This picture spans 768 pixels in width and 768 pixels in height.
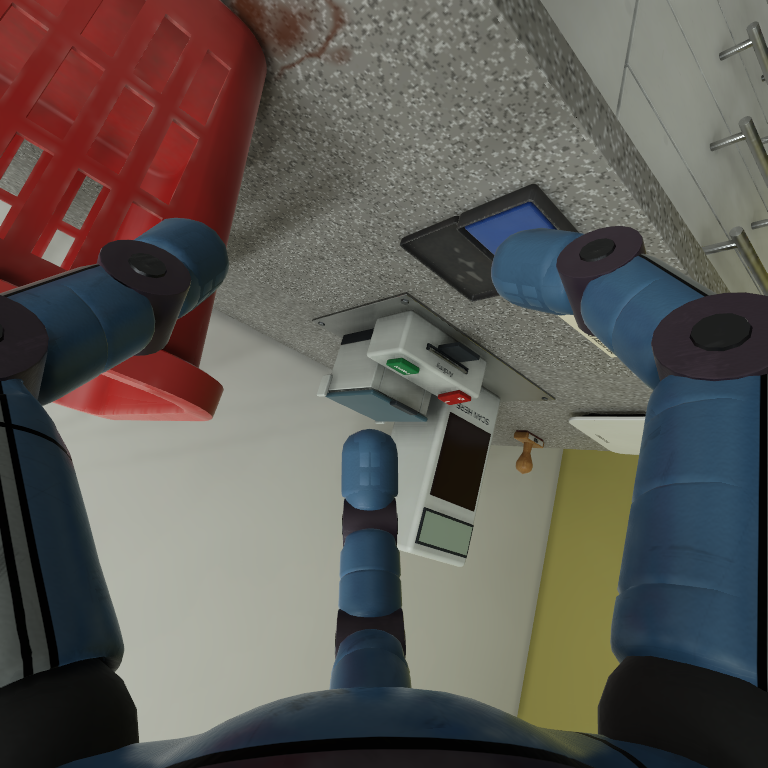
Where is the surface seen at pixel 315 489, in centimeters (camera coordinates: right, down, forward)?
(-12.2, 18.8, 88.9)

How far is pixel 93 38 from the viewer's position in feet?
1.108

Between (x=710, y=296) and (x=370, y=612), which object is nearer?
(x=710, y=296)

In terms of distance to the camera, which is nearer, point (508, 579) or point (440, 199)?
point (440, 199)

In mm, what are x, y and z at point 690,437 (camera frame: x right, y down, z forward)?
(38, 7, 62)

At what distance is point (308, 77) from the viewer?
32.4 cm

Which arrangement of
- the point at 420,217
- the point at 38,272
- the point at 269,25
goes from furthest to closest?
the point at 420,217
the point at 269,25
the point at 38,272

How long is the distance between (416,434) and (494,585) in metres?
0.654

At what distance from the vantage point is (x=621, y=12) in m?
0.443

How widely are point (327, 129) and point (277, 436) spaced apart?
573 millimetres

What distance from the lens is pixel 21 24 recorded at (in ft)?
1.127

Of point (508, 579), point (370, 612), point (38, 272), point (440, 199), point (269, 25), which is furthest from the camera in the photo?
point (508, 579)

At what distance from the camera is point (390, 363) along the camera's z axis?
0.595 metres

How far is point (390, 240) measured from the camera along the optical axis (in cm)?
47.4

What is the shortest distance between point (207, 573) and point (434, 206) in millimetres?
638

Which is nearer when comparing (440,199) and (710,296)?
(710,296)

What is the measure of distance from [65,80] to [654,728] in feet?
1.664

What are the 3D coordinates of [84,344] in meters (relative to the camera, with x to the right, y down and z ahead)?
(-0.047, -0.006, 0.078)

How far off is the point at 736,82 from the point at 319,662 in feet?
3.548

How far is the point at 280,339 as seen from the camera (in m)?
0.839

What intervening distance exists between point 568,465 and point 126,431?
1.119 meters

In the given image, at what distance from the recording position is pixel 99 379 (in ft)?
1.451

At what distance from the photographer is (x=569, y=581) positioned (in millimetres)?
1255
